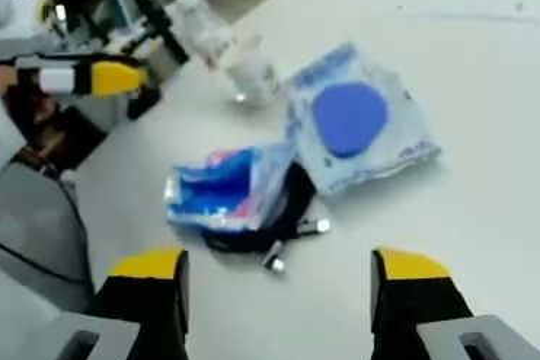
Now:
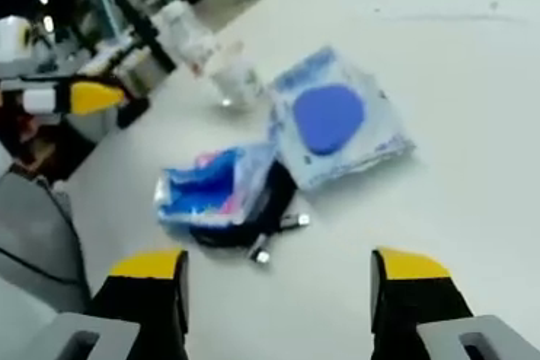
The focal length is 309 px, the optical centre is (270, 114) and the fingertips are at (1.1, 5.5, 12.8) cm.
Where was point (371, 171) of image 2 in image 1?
[396, 177]
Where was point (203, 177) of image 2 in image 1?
[215, 176]
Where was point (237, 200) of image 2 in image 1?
[253, 204]
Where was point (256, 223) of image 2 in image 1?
[273, 229]
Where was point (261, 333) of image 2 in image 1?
[273, 342]
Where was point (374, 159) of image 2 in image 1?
[400, 164]
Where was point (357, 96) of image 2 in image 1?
[380, 96]
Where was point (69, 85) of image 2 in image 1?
[89, 64]
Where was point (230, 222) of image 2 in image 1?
[245, 227]
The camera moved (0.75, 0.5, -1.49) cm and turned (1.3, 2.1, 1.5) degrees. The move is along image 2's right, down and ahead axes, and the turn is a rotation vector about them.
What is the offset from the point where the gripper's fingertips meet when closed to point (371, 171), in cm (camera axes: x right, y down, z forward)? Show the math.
Same point in image 1: (396, 177)
Lens distortion: too large to triangulate
Depth ≈ 25.4 cm
Right of the camera ≈ 8.7 cm
Down from the camera ≈ 4.9 cm
From the fingertips = (right, down, depth) - fingertips = (8.7, 4.9, 25.4) - (1.1, 5.5, 12.8) = (7.6, -0.6, 12.6) cm
Between the fingers? no
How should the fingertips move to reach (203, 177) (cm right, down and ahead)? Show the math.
Same point in image 1: (215, 176)
Lens distortion: small
Corrected for the turn = (215, 176) rotated by (-1.3, -2.1, -1.5) degrees = (205, 185)
Disparity in y = 185 - 177 = 8 px, too small to triangulate
Depth ≈ 29.2 cm
Right of the camera ≈ -6.6 cm
Down from the camera ≈ 6.1 cm
From the fingertips = (right, down, depth) - fingertips = (-6.6, 6.1, 29.2) - (1.1, 5.5, 12.8) = (-7.7, 0.6, 16.4) cm
Between the fingers? no
